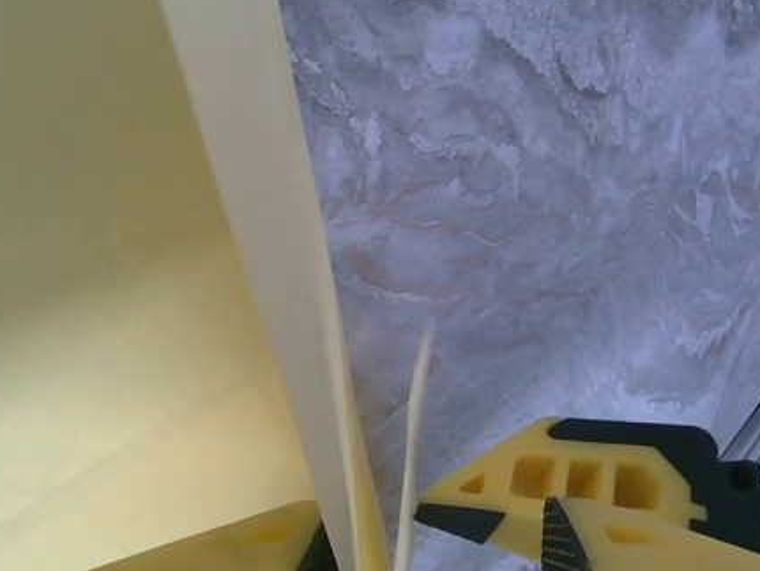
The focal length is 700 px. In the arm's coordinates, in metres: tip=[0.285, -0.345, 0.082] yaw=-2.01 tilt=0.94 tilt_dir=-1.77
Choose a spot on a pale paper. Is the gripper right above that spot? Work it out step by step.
Pale paper: at (76, 407)
Spot straight below the gripper: (174, 409)
Gap right in the picture: about -0.017 m
Gap up in the picture: about 0.008 m
Picture right, in the arm's axes = (cos(yaw), sin(yaw)) = (cos(-2.01), sin(-2.01)) = (-0.425, -0.905)
Picture up, in the arm's axes = (-sin(yaw), cos(yaw)) = (0.905, -0.425)
Move = gap right * picture right + gap up * picture up = -0.017 * (-0.425, -0.905) + 0.008 * (0.905, -0.425) = (0.014, 0.012) m
Goal = tip + move = (0.285, -0.345) + (0.014, 0.012) = (0.299, -0.333) m
Distance to move = sqrt(0.014^2 + 0.012^2) = 0.018 m
Lined up (within 0.02 m)? 0.018 < 0.02, so yes
